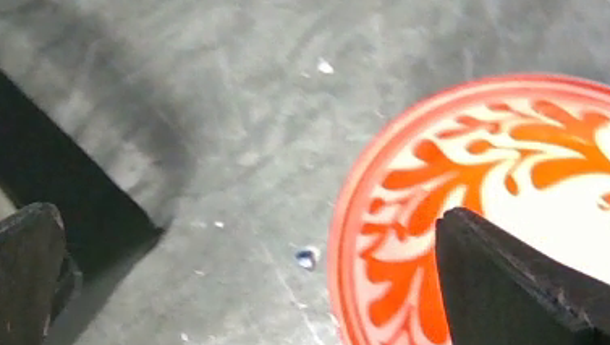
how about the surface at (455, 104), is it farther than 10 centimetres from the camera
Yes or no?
yes
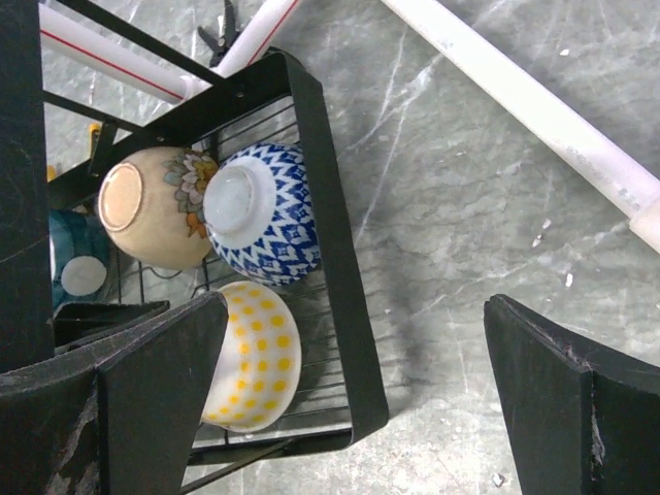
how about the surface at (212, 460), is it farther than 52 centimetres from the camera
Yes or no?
no
